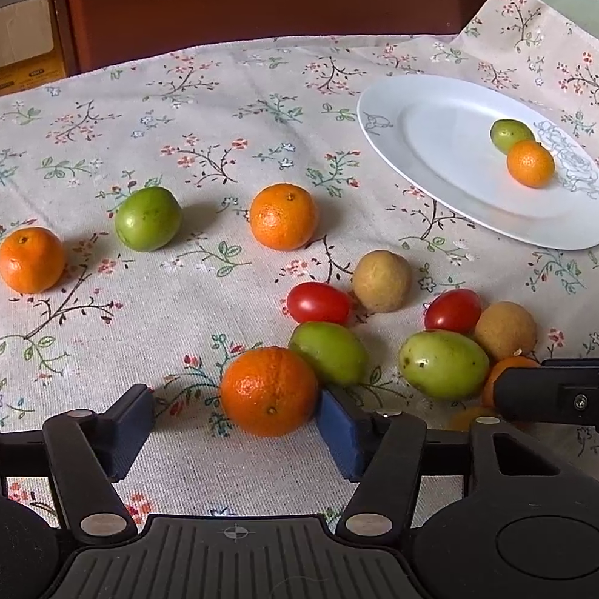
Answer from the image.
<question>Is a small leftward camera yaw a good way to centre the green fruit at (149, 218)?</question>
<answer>Yes</answer>
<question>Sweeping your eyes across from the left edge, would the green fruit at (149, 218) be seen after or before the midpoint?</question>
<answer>Before</answer>
